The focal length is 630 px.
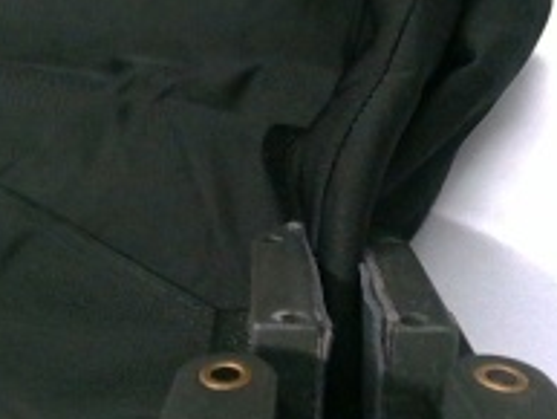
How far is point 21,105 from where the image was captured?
0.600ft

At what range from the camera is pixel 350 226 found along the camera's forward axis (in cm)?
9.4

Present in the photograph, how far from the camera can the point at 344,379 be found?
0.280 ft

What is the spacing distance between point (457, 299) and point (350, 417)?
0.042 meters

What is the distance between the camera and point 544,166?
12.4 centimetres

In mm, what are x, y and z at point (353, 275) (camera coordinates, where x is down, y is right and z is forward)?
(10, 11, 91)

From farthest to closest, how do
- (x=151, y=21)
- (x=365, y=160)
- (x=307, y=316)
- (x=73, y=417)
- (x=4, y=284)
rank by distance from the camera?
(x=151, y=21), (x=4, y=284), (x=73, y=417), (x=365, y=160), (x=307, y=316)

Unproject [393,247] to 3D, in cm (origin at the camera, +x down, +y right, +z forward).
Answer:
(0.6, 1.7, 9.4)

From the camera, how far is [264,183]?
0.152 m

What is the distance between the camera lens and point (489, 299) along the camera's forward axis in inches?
4.59

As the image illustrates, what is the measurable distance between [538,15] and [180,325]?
0.093 meters

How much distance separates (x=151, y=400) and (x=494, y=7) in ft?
0.337

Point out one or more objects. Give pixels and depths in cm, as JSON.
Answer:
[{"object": "cloth", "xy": [85, 143], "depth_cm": 17.3}]

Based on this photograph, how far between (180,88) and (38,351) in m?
0.079

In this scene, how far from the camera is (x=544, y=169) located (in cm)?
12.3

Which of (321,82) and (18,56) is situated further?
(18,56)

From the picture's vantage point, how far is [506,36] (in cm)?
10.3

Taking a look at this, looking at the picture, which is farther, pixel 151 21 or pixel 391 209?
pixel 151 21
